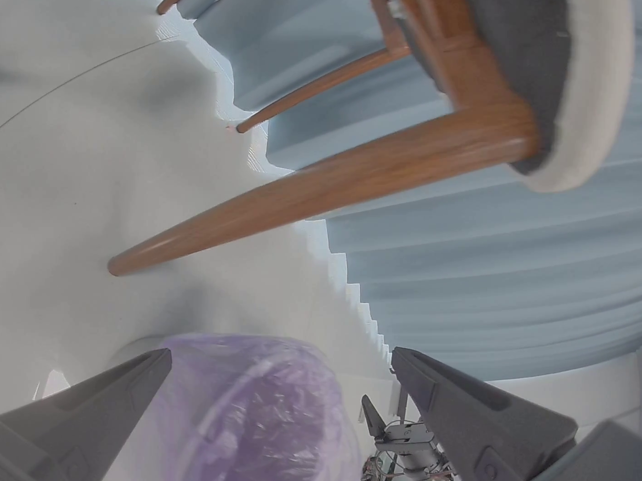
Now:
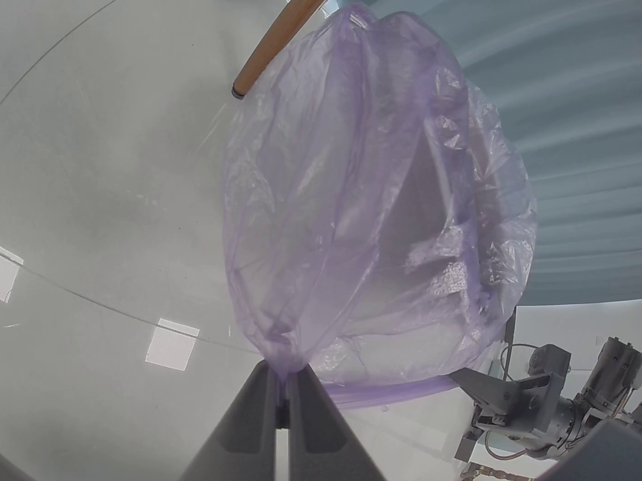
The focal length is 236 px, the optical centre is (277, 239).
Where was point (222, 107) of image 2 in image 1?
[95, 288]
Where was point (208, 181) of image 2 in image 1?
[77, 369]
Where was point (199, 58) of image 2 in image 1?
[80, 224]
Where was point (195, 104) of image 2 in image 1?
[67, 288]
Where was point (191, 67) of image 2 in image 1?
[68, 238]
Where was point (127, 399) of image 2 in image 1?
out of view
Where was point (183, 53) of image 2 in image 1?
[63, 218]
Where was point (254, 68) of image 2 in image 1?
[124, 268]
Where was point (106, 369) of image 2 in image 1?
out of view
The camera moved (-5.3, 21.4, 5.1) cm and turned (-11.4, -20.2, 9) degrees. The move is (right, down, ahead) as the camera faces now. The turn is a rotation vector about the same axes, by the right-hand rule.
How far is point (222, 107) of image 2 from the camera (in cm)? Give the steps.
In image 1: (95, 288)
Lens distortion: too large to triangulate
Depth by eye ≈ 29.2 cm
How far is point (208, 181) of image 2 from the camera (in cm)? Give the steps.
In image 1: (77, 369)
Lens distortion: too large to triangulate
Depth by eye ≈ 27.4 cm
